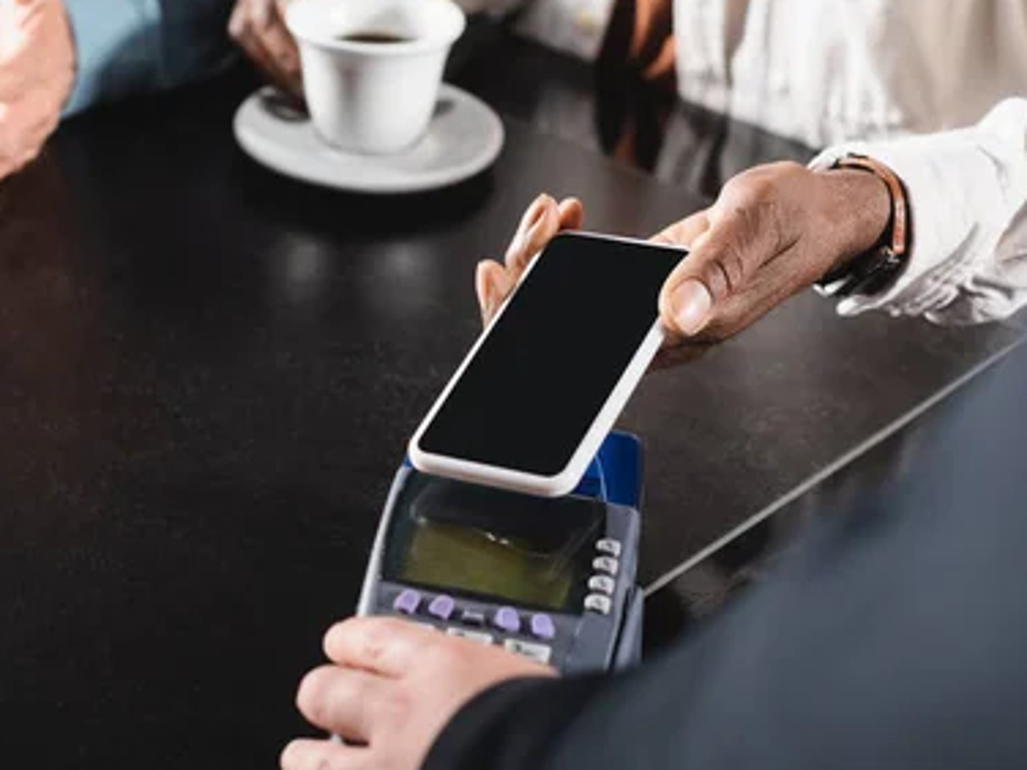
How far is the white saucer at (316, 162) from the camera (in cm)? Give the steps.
Edge pixels: (236, 142), (505, 137)
Actual size ≈ 17.2 cm
Size in the image = √((505 - 236)² + (142 - 137)²) = 269 px
Focal length ≈ 1960 px
Distance = focal length × actual size / size in the image = 1960 × 17.2 / 269 = 125.3 cm
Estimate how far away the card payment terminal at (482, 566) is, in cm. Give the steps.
Edge pixels: (357, 603), (641, 603)
Actual size ≈ 11.1 cm
Size in the image = 641 - 357 = 284 px
Distance = focal length × actual size / size in the image = 1960 × 11.1 / 284 = 76.6 cm
